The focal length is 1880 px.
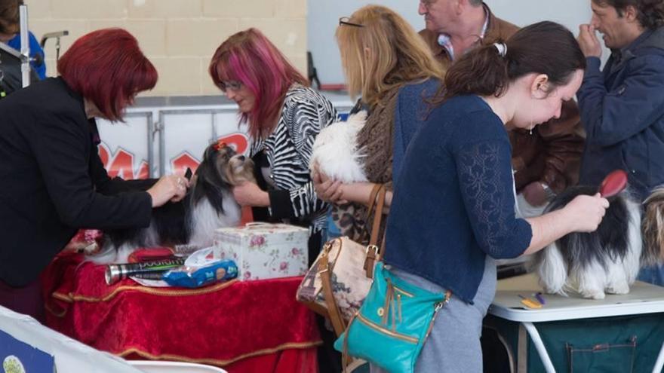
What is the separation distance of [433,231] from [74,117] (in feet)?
5.64

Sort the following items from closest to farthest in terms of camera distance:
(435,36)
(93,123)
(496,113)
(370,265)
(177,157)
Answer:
(496,113) → (370,265) → (93,123) → (435,36) → (177,157)

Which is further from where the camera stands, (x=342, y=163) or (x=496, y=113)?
(x=342, y=163)

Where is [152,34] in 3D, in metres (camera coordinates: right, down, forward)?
(-1.09, -0.92, 11.37)

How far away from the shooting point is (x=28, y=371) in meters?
4.07

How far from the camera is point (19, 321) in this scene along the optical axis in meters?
4.10

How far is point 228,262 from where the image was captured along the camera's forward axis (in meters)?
6.14

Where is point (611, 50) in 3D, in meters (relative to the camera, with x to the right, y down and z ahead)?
(1.03, -0.50, 6.90)

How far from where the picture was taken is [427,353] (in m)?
4.60

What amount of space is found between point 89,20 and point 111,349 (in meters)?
5.50

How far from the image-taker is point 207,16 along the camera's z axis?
11.4m

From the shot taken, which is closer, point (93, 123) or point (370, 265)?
point (370, 265)

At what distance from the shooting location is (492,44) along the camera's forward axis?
4.54m

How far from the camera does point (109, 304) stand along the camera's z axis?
6.01 m

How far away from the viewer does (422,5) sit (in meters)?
8.13

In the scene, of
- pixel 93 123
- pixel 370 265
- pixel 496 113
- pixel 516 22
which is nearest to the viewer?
pixel 496 113

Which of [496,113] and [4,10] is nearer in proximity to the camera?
[496,113]

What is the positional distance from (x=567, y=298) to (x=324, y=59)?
22.2 ft

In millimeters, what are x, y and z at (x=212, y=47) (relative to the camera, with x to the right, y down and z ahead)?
(-729, -851, 11461)

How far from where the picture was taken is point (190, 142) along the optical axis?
33.1 ft

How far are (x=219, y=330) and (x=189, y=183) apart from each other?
3.06ft

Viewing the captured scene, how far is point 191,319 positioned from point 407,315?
1.60 m

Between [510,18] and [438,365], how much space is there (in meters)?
8.18
